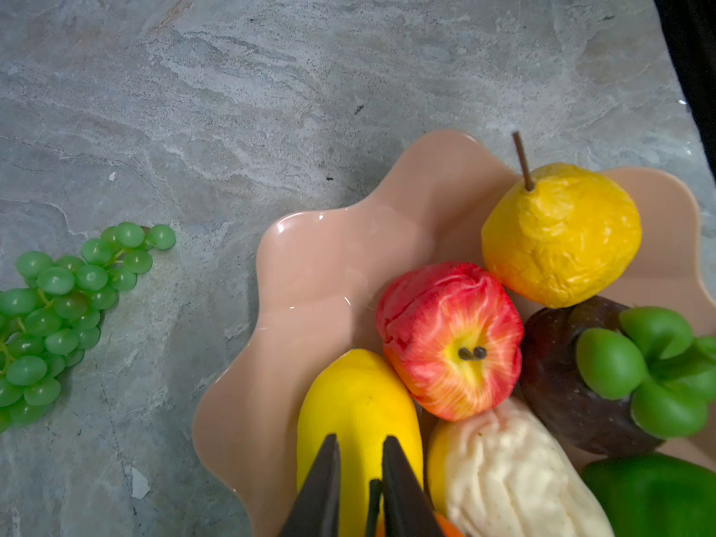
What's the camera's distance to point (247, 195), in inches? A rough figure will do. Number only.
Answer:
10
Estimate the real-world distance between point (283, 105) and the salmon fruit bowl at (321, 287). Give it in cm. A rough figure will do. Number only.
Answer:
17
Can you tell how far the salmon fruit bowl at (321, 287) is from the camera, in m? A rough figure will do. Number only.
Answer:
0.18
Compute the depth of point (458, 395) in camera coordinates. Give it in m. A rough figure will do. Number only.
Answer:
0.12
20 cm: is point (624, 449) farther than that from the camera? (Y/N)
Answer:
N.
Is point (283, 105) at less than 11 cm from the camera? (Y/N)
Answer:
N.
